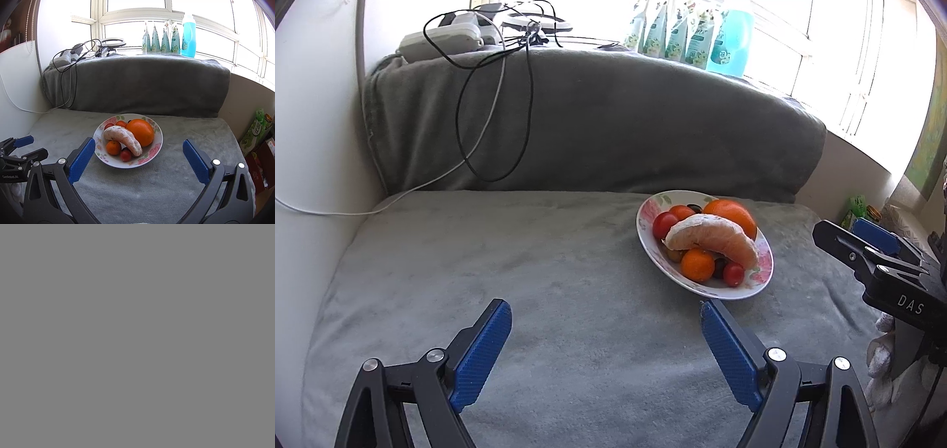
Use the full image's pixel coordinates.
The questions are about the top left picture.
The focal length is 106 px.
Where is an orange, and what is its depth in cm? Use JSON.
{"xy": [140, 131], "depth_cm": 23.4}
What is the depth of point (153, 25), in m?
0.513
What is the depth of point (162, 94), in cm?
34.8
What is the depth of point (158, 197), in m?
0.152
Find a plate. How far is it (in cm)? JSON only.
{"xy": [155, 138], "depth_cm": 26.2}
